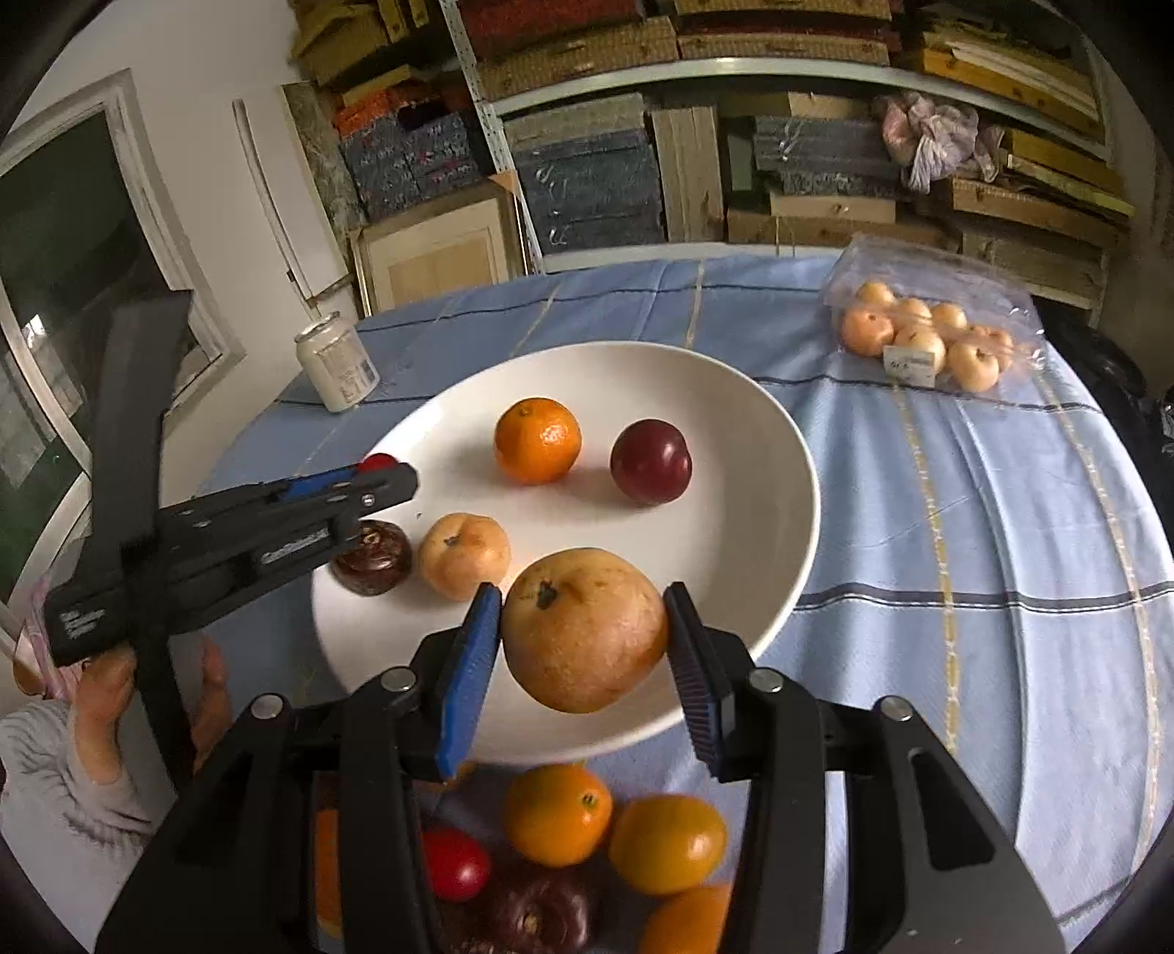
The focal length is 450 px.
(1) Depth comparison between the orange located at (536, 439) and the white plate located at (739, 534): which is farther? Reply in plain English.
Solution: Of the orange located at (536, 439) and the white plate located at (739, 534), the one farther from the camera is the orange.
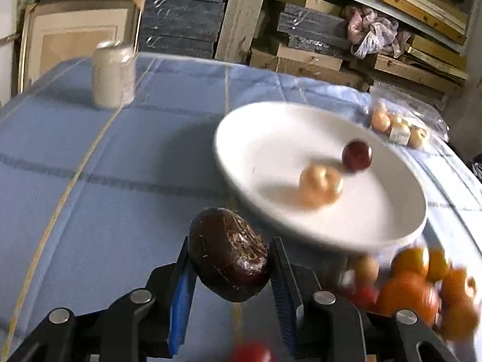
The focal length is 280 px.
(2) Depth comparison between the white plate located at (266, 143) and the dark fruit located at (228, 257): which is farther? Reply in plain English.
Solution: Of the white plate located at (266, 143) and the dark fruit located at (228, 257), the one farther from the camera is the white plate.
